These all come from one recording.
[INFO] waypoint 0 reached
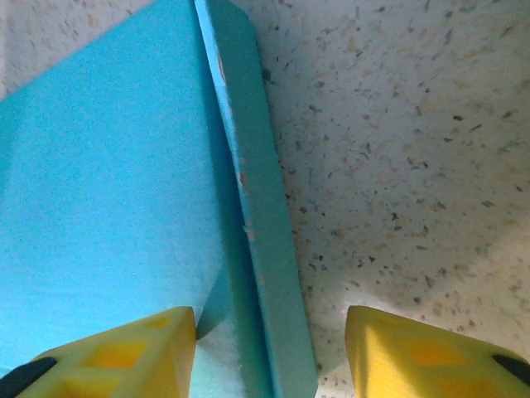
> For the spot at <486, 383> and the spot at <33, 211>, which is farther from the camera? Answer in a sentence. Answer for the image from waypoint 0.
Comparing the spot at <33, 211> and the spot at <486, 383>, the more distant object is the spot at <33, 211>.
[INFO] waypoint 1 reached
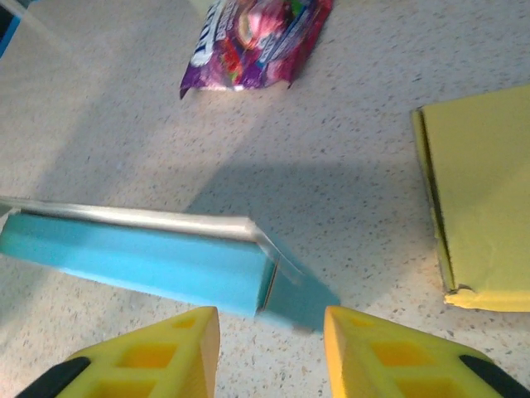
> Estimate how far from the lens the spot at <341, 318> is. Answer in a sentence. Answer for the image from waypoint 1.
The depth of the spot at <341, 318> is 8.0 cm.
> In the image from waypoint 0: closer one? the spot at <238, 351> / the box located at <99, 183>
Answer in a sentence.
Measured from the camera, the closer of the spot at <238, 351> and the box located at <99, 183> is the spot at <238, 351>.
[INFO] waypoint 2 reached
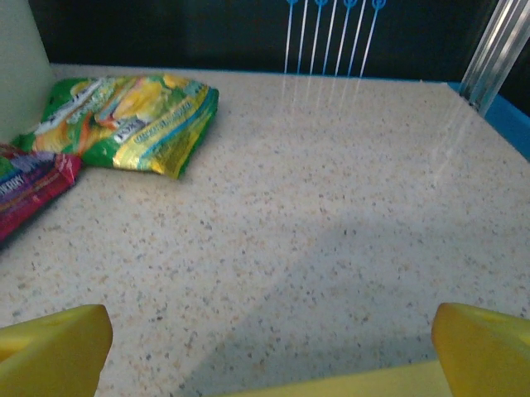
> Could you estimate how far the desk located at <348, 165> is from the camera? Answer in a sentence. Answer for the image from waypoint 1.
The camera's distance to the desk located at <348, 165> comes out to 27.7 cm.
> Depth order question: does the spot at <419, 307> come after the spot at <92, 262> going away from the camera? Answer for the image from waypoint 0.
No.
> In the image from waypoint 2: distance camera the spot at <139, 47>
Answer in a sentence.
Seen from the camera, the spot at <139, 47> lies at a depth of 43.8 cm.
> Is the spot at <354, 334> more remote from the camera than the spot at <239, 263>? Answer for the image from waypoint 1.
No.
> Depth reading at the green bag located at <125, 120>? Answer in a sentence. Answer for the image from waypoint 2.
Along the camera's viewing axis, the green bag located at <125, 120> is 25.5 cm out.
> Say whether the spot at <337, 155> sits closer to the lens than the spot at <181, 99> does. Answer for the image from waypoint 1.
Yes.
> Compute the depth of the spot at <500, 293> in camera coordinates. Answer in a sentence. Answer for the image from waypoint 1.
The distance between the lens and the spot at <500, 293> is 18.0 cm.
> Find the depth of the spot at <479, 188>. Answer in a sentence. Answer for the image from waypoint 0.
The range from the camera to the spot at <479, 188> is 8.6 cm.
